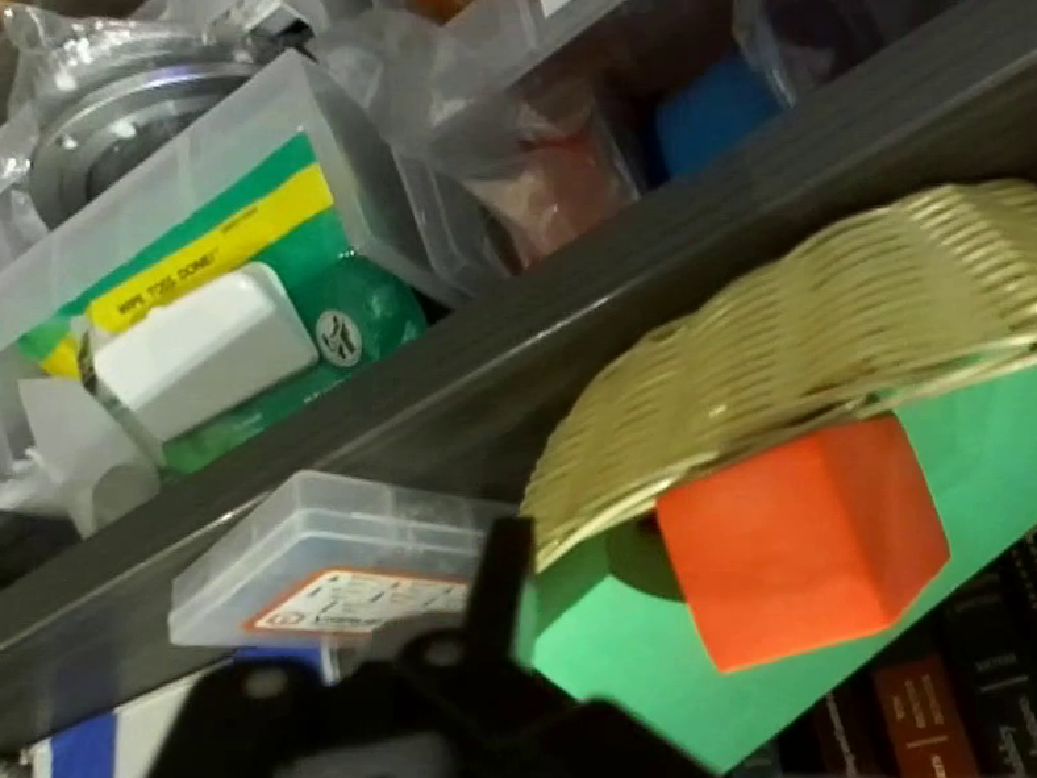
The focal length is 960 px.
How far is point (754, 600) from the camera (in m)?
0.181
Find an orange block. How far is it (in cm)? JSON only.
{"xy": [803, 536], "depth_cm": 17.6}
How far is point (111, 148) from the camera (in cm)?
52.8
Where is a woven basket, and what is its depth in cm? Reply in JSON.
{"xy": [967, 286], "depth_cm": 21.7}
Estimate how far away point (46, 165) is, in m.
0.527
